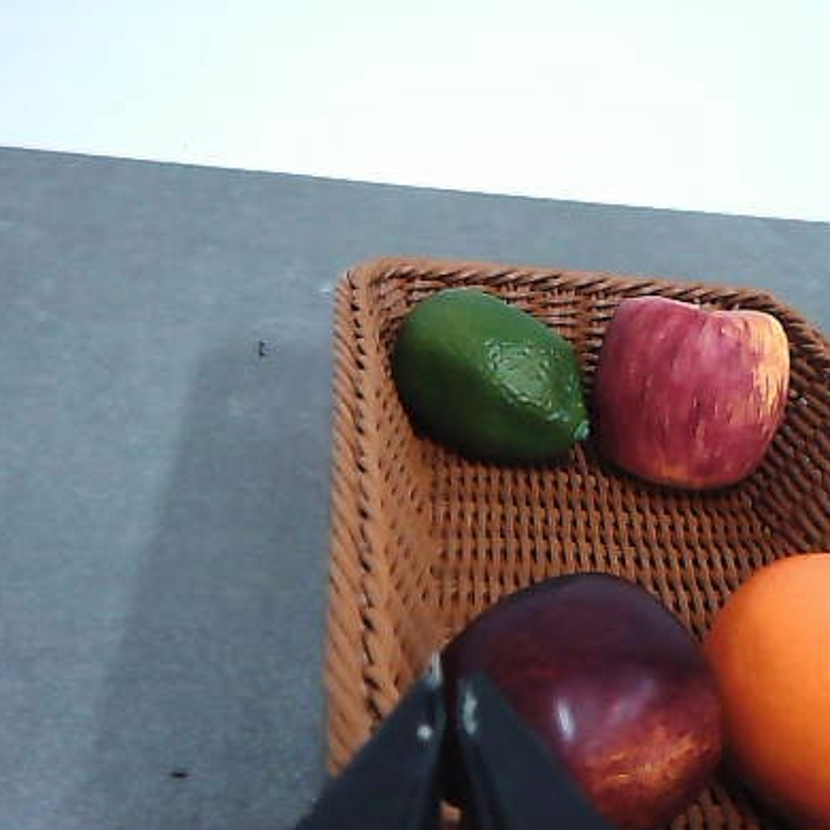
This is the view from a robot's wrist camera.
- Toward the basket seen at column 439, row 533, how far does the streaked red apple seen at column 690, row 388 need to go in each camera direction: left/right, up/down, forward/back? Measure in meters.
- left: 0.087m / down: 0.051m / forward: 0.001m
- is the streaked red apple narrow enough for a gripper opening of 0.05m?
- nope
